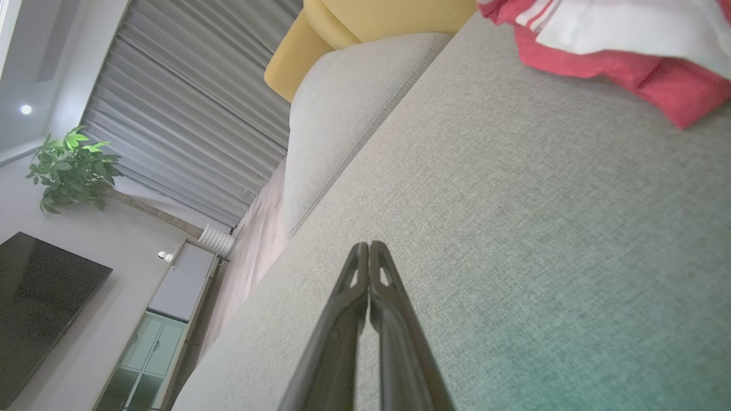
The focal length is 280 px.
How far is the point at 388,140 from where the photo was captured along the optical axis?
0.328 metres

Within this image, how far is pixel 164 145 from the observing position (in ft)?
10.788

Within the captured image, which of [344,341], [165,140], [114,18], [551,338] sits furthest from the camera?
[165,140]

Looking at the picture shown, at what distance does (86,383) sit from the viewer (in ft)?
5.612

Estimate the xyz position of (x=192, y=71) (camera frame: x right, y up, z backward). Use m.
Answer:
(-1.857, 1.687, -2.952)

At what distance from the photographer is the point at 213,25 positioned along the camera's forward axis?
9.134 ft

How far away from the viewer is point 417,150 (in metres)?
0.254

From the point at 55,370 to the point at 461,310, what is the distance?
2.642 meters

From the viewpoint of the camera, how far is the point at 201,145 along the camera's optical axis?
3373mm

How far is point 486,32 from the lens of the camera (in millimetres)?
279

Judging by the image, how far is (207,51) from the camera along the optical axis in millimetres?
2885

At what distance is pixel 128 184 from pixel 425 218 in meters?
4.202

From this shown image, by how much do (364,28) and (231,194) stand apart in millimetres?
3242

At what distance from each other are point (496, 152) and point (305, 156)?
0.613 meters

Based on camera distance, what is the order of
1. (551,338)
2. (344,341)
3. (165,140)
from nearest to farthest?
(344,341)
(551,338)
(165,140)

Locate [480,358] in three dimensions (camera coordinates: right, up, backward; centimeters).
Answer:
(5.4, -6.2, -13.2)

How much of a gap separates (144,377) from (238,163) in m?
2.543

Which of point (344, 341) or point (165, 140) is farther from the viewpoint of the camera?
point (165, 140)

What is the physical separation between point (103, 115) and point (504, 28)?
166.73 inches

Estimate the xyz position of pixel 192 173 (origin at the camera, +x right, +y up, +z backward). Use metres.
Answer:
(-2.183, 0.698, -3.514)

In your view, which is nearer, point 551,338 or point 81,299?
point 551,338

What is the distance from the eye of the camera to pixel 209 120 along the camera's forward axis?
127.60 inches

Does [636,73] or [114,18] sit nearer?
[636,73]
